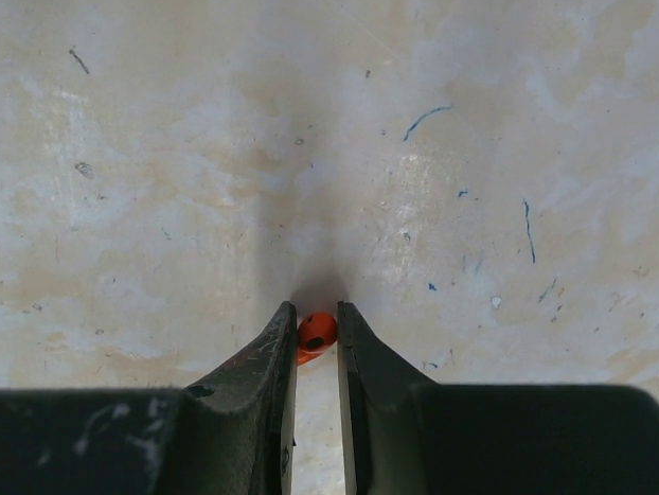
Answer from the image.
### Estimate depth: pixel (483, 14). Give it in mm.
~120mm

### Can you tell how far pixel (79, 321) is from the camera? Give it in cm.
~14.8cm

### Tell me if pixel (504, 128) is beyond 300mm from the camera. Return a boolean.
False

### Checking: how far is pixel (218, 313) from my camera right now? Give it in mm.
~150mm

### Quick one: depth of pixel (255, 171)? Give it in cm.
~13.3cm

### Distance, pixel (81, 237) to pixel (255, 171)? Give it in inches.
~2.5in

